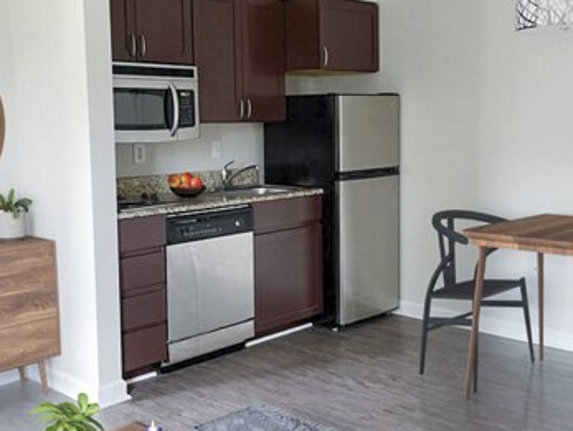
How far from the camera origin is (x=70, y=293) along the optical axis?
387 centimetres

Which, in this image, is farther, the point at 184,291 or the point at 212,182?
the point at 212,182

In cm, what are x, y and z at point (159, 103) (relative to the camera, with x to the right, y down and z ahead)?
(-69, -61, 420)

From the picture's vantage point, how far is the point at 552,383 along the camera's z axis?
3921 millimetres

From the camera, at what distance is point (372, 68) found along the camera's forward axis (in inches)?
204

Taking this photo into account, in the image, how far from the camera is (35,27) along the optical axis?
12.7ft

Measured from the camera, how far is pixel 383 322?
16.7 feet

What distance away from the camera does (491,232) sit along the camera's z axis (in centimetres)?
368

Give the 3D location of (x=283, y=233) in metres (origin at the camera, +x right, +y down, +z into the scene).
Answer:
(-0.02, 0.11, 4.67)

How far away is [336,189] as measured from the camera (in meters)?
4.80

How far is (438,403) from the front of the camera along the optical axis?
367 cm

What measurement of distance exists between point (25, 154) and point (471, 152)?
103 inches

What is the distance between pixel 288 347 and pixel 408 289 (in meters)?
1.06

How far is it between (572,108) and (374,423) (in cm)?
215

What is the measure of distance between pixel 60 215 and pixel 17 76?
0.79 m

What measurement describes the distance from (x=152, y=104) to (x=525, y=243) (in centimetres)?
206

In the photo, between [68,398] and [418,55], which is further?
[418,55]

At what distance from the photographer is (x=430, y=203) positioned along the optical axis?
5.04 m

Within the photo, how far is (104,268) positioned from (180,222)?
0.53 metres

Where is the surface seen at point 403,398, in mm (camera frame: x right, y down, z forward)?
(564, 879, 3744)

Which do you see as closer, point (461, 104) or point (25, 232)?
point (25, 232)
